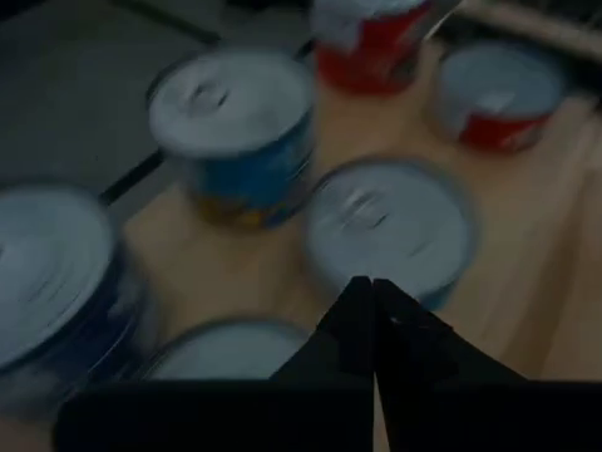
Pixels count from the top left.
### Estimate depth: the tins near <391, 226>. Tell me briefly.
Maybe 189 millimeters.

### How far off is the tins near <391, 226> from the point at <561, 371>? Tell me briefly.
~240 millimeters

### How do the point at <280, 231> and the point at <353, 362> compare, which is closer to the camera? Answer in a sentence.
It's the point at <353, 362>.

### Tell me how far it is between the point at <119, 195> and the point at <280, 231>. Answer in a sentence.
My estimate is 1429 millimeters.

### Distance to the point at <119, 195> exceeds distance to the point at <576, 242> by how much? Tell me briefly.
Around 1132 millimeters deeper.

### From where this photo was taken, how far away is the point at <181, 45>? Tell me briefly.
About 2100 millimeters from the camera.

